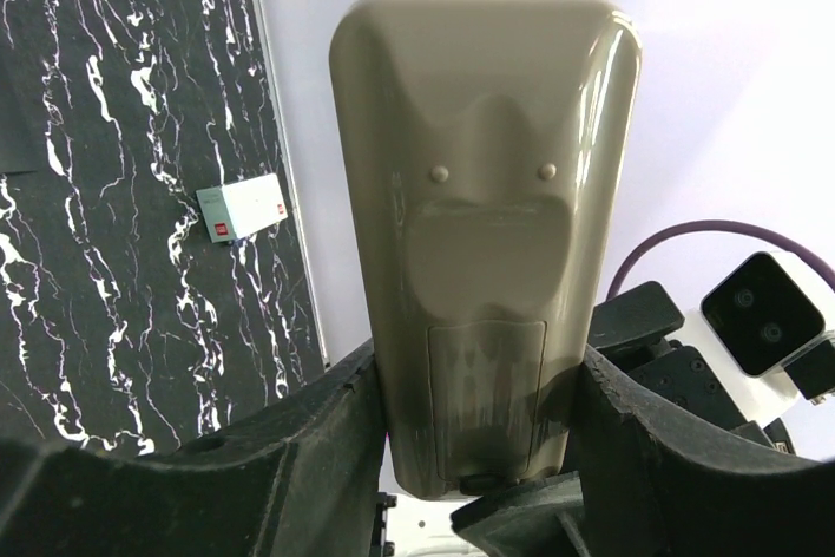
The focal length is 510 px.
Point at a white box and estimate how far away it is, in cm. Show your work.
Position in the image: (244, 207)
Edges: (237, 183), (250, 234)
Size in the image = √((250 - 237)² + (234 - 183)²) = 53 px
True size ≈ 5.6 cm
Depth = focal length · true size / size in the image = 510 · 5.6 / 53 = 53.9 cm
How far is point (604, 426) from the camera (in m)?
0.102
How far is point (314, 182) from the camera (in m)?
0.784
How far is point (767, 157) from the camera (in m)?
0.681
